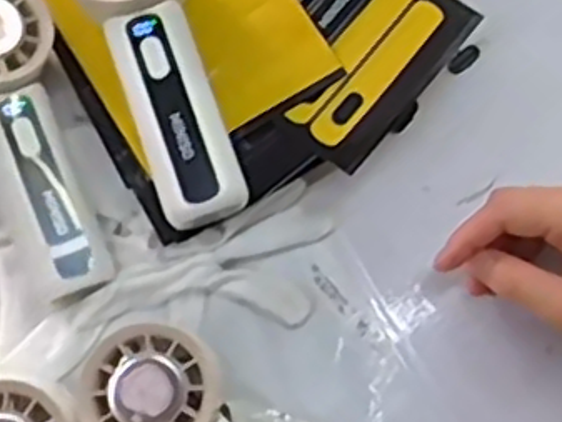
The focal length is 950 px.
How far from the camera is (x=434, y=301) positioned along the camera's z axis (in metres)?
0.474

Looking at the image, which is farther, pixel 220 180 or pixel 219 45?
pixel 219 45

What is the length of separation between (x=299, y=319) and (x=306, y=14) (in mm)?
152

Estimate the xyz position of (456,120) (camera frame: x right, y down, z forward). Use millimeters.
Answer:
(93, -48, 496)

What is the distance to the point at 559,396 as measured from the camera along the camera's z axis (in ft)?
1.519

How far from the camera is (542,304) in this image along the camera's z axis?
422mm

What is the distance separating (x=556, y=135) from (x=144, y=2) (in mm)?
225

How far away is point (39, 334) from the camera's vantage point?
46.7 centimetres

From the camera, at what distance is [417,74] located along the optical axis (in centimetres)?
47.5

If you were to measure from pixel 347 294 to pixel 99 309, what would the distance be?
0.119 metres

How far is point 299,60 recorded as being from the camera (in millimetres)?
474

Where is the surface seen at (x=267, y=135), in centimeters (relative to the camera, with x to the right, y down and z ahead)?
(-0.6, -3.6, 46.3)

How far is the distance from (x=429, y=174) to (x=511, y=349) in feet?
0.322

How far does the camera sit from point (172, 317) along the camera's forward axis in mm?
472

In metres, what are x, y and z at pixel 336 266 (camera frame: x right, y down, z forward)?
(0.028, 0.028, 0.478)

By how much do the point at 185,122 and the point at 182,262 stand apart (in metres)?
0.070

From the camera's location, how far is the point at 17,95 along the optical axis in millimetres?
470

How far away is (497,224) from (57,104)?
0.767 feet

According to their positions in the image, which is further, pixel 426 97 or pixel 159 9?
pixel 426 97

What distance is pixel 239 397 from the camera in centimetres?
46.6
